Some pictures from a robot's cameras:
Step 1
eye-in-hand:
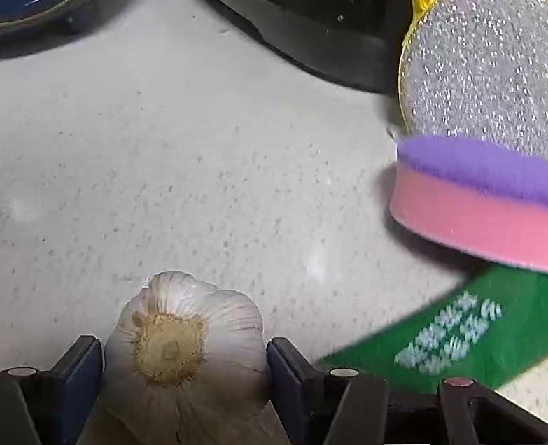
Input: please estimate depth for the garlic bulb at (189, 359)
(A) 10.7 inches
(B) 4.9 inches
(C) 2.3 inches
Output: (B)
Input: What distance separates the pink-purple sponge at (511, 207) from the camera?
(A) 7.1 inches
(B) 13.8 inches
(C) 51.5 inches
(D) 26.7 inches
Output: (A)
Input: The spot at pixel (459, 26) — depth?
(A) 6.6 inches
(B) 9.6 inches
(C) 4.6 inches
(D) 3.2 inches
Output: (B)
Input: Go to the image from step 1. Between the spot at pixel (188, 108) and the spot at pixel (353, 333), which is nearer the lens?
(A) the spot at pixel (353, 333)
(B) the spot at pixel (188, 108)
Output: (A)
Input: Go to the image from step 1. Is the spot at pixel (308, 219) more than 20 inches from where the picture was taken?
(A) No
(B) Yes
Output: (A)
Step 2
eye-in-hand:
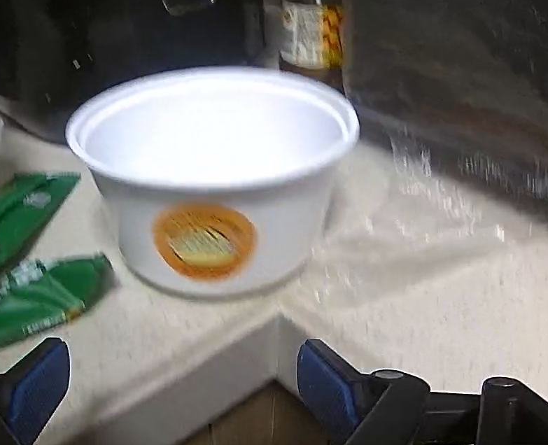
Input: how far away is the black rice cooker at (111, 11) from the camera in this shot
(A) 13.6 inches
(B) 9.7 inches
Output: (A)
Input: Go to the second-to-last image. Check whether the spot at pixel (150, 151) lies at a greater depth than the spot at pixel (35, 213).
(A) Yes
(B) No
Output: (A)
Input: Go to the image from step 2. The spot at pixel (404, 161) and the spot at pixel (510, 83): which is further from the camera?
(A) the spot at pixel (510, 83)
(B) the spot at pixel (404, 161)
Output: (B)
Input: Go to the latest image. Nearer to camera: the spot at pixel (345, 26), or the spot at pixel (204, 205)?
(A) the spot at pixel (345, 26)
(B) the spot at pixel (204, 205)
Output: (B)
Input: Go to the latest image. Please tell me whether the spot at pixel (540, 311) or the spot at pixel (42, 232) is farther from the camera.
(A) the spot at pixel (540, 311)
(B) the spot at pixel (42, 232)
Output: (B)
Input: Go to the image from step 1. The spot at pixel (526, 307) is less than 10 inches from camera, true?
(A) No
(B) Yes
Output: (B)
